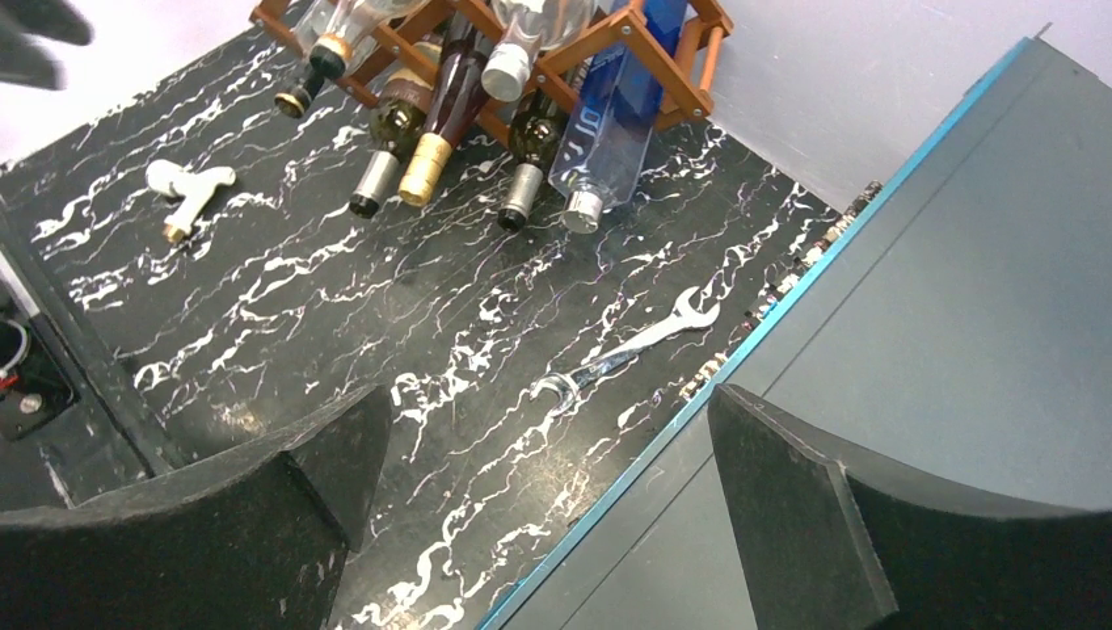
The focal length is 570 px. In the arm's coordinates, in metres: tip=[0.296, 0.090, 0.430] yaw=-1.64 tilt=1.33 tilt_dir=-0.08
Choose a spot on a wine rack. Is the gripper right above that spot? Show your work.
Wine rack: pixel (619, 26)
Going straight down, the gripper lands at: (548, 539)
Gap right in the image ≈ 0.063 m
Gap up in the image ≈ 0.380 m
Image right, in the arm's axes = (cos(yaw), sin(yaw)) = (cos(-1.64), sin(-1.64)) = (-0.069, -0.998)
Image up, in the arm's axes = (-sin(yaw), cos(yaw)) = (0.998, -0.069)
Move = gap right × image right + gap up × image up = 0.063 × (-0.069, -0.998) + 0.380 × (0.998, -0.069) = (0.375, -0.089) m
Goal = tip + move = (0.296, 0.090) + (0.375, -0.089) = (0.671, 0.001) m
Length of the move = √(0.375² + (-0.089)²) = 0.385 m
Lined up (within 0.02 m)? 0.385 ≥ 0.02, so no
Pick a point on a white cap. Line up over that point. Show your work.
White cap: pixel (508, 71)
Going straight down, the gripper lands at: (548, 539)
Gap right in the image ≈ -0.029 m
Gap up in the image ≈ 0.314 m
Image right, in the arm's axes = (cos(yaw), sin(yaw)) = (cos(-1.64), sin(-1.64)) = (-0.069, -0.998)
Image up, in the arm's axes = (-sin(yaw), cos(yaw)) = (0.998, -0.069)
Move = gap right × image right + gap up × image up = -0.029 × (-0.069, -0.998) + 0.314 × (0.998, -0.069) = (0.315, 0.007) m
Goal = tip + move = (0.296, 0.090) + (0.315, 0.007) = (0.611, 0.097) m
Length of the move = √(0.315² + 0.007²) = 0.315 m
Lined up to begin with (within 0.02 m)? 0.315 ≥ 0.02, so no
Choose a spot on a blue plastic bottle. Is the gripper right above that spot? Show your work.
Blue plastic bottle: pixel (599, 156)
Going straight down, the gripper lands at: (548, 539)
Gap right in the image ≈ 0.047 m
Gap up in the image ≈ 0.294 m
Image right, in the arm's axes = (cos(yaw), sin(yaw)) = (cos(-1.64), sin(-1.64)) = (-0.069, -0.998)
Image up, in the arm's axes = (-sin(yaw), cos(yaw)) = (0.998, -0.069)
Move = gap right × image right + gap up × image up = 0.047 × (-0.069, -0.998) + 0.294 × (0.998, -0.069) = (0.290, -0.067) m
Goal = tip + move = (0.296, 0.090) + (0.290, -0.067) = (0.586, 0.023) m
Length of the move = √(0.290² + (-0.067)²) = 0.298 m
Lined up (within 0.02 m)? 0.298 ≥ 0.02, so no
